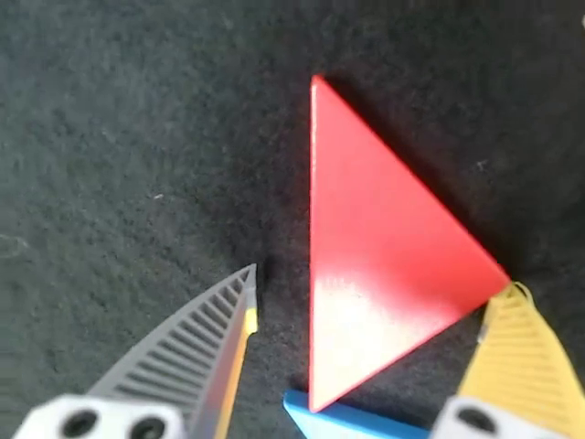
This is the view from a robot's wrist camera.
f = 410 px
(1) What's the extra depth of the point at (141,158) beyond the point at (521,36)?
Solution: 2.1 centimetres
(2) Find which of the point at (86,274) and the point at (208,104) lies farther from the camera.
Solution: the point at (86,274)
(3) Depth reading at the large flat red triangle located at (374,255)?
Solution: 10.1 centimetres
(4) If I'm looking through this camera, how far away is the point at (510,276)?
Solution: 10.1 centimetres
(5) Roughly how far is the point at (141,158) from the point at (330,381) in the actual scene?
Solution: 7.9 centimetres
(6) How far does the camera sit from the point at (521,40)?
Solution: 8.3 centimetres
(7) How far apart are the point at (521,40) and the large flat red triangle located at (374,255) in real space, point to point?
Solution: 5.4 centimetres
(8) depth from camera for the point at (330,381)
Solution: 11.7 centimetres
